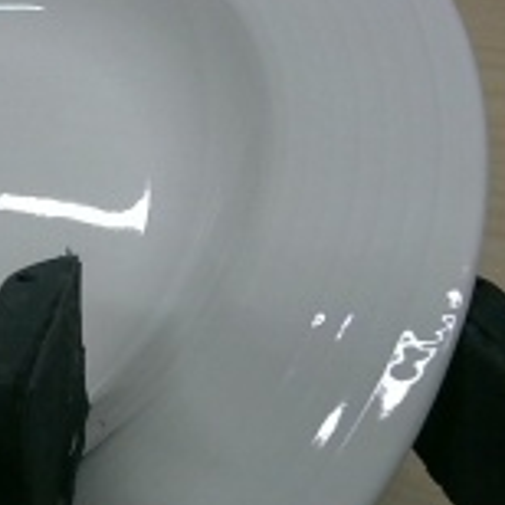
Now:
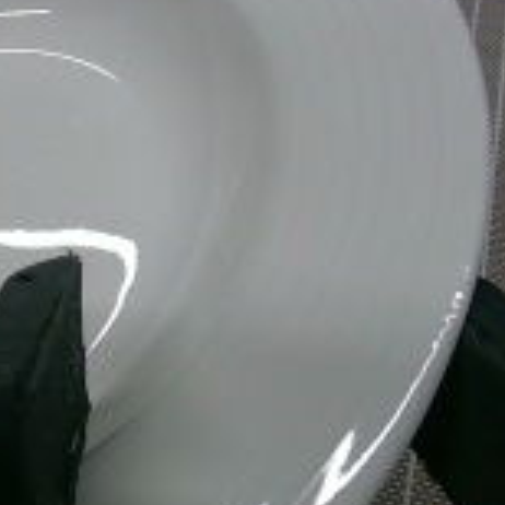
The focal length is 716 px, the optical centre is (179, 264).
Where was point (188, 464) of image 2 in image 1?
moved
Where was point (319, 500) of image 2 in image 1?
moved
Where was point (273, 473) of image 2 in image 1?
moved
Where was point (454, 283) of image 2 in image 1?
moved
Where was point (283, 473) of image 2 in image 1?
moved
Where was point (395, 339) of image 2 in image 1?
moved
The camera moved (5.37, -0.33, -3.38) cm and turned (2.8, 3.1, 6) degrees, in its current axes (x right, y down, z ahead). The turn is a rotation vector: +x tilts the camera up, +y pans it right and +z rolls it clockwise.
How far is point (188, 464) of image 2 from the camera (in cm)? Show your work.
Match in image 1: it moved, so can't triangulate
Depth by eye ≈ 7.5 cm
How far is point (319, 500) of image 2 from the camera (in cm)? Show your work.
Match in image 1: it moved, so can't triangulate
Depth by eye ≈ 6.9 cm
